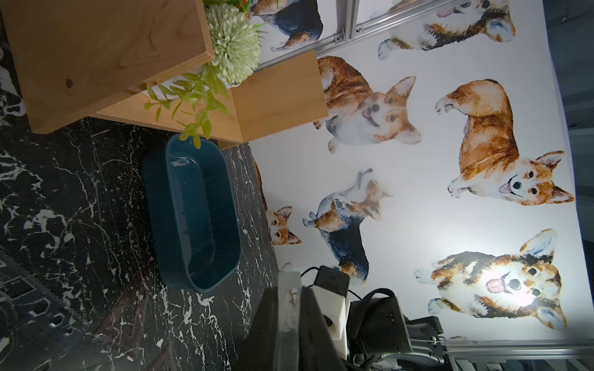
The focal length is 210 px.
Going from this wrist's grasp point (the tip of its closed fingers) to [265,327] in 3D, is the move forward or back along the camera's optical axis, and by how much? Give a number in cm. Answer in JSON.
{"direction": "back", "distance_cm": 2.8}

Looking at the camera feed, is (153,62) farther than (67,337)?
No

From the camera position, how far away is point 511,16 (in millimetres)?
582

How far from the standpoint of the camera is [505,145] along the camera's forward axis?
61.9 centimetres

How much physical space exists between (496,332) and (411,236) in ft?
1.241

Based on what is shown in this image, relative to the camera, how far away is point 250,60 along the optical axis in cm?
21.0

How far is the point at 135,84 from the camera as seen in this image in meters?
0.181

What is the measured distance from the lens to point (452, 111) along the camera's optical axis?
2.118 feet

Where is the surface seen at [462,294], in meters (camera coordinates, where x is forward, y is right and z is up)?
(0.682, 0.570, -0.350)

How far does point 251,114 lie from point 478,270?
0.836 metres

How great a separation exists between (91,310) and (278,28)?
67.4 centimetres

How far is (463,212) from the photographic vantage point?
2.172ft

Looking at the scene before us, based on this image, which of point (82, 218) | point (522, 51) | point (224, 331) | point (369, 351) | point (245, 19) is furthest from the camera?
point (522, 51)

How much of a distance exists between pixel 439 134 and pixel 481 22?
0.309 metres

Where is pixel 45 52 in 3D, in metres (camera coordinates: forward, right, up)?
(0.202, -0.239, 0.118)

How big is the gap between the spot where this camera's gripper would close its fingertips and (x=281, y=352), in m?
0.030

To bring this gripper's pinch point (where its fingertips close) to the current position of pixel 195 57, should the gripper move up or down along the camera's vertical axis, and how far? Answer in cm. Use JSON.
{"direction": "up", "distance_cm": 14.2}

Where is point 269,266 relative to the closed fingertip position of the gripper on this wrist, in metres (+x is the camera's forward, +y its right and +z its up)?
(0.609, -0.072, -0.221)

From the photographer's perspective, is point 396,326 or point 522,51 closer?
point 396,326

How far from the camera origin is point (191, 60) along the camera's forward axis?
6.56 inches

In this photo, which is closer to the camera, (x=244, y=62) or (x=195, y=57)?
(x=195, y=57)

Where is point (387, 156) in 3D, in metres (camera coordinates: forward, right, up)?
(0.706, 0.332, 0.078)

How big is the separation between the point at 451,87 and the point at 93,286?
3.005ft

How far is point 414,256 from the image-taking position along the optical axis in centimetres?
71.1

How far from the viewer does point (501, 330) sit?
2.174 feet

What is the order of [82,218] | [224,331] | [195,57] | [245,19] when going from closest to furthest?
[195,57], [245,19], [82,218], [224,331]

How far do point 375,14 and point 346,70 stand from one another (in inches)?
6.20
